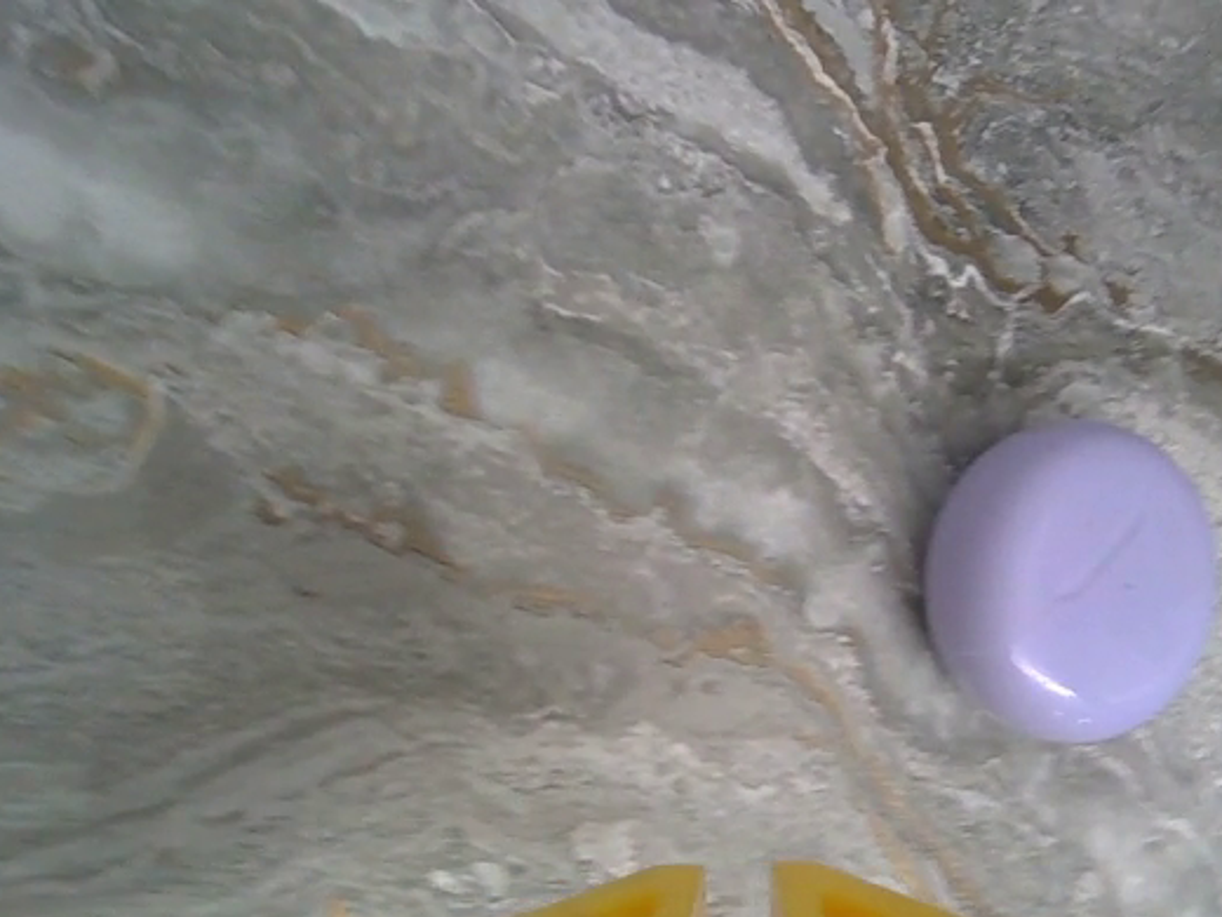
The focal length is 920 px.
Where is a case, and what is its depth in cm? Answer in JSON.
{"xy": [1070, 579], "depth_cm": 13.1}
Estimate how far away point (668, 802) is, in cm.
13.4
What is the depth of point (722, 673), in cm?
13.6
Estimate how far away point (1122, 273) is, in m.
0.163
